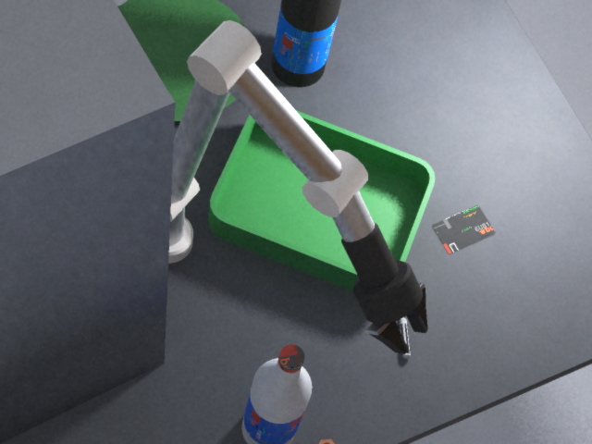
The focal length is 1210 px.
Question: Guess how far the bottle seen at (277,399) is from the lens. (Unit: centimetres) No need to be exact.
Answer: 149 cm.

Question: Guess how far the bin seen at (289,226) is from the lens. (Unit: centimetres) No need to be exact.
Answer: 183 cm.

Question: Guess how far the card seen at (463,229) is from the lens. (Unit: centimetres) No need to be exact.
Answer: 187 cm.

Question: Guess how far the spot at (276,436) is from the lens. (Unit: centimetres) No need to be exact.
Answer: 160 cm.

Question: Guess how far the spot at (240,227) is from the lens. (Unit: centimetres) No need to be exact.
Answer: 176 cm.

